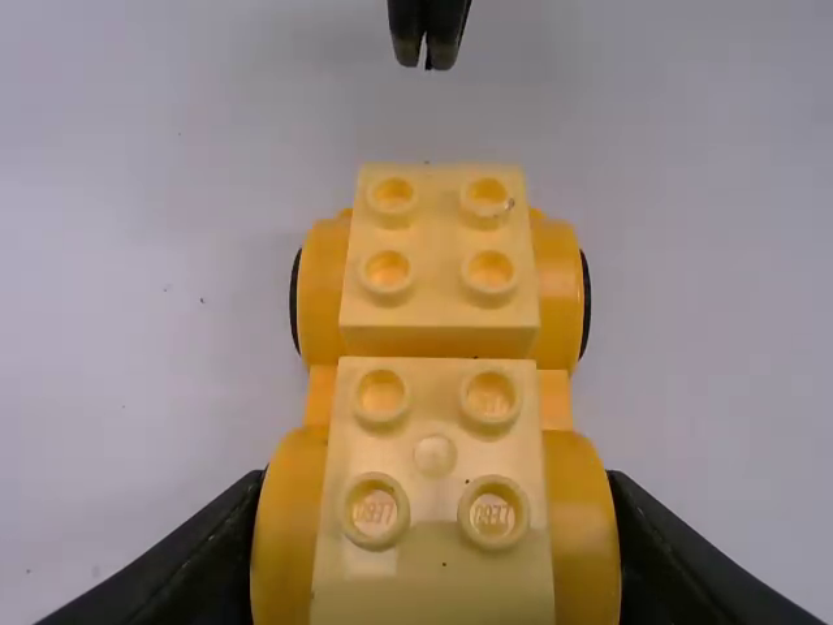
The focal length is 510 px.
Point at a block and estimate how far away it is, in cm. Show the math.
Pixel: (435, 533)
Edges: (323, 490), (544, 490)
Size in pixels = 544 - 323 = 221 px
Actual size ≈ 3.1 cm
Distance from the camera = focal length · actual size / size in pixels = 510 · 3.1 / 221 = 7.2 cm
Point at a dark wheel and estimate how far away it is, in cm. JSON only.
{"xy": [586, 328], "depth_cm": 10.7}
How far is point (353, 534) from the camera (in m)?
0.066
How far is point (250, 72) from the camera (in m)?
0.175
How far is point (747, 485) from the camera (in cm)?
10.7
